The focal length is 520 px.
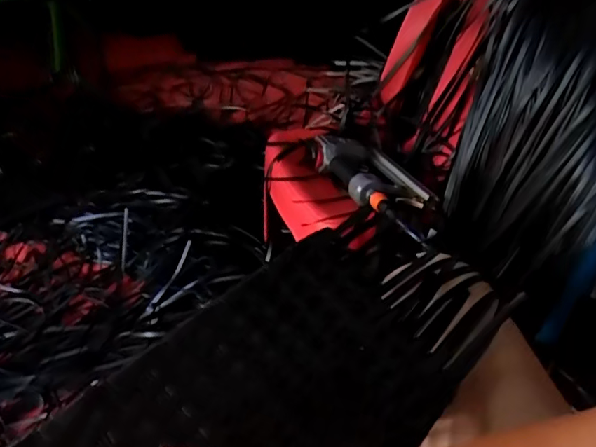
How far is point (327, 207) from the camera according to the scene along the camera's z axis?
34.95 inches

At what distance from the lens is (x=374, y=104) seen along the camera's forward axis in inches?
45.72

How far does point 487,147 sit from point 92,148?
0.993 meters

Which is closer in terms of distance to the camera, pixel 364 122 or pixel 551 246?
pixel 551 246

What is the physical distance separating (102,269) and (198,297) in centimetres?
25.7

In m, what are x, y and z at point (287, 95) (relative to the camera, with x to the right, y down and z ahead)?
(-0.042, -0.495, 2.004)

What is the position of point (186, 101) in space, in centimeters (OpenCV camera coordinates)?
(-41.2, -45.3, 192.2)

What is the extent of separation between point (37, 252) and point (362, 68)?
876 millimetres

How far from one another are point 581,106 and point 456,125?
0.262 m

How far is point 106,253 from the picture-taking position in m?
1.208

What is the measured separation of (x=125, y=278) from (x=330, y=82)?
0.704 meters

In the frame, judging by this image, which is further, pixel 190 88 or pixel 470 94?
pixel 190 88

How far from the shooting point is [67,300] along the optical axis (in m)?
1.076

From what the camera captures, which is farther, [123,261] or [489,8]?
[123,261]

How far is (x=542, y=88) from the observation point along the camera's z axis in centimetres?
72.6

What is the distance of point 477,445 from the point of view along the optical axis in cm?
29.5

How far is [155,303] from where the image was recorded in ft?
3.496

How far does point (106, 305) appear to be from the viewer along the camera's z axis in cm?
108.5

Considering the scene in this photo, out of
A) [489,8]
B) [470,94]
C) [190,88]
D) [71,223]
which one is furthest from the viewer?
[190,88]

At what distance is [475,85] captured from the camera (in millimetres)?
938

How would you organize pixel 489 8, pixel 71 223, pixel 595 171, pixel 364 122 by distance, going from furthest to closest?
pixel 71 223 → pixel 364 122 → pixel 489 8 → pixel 595 171

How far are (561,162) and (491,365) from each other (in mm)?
394

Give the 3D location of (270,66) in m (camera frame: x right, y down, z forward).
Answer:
(-0.116, -0.661, 2.179)
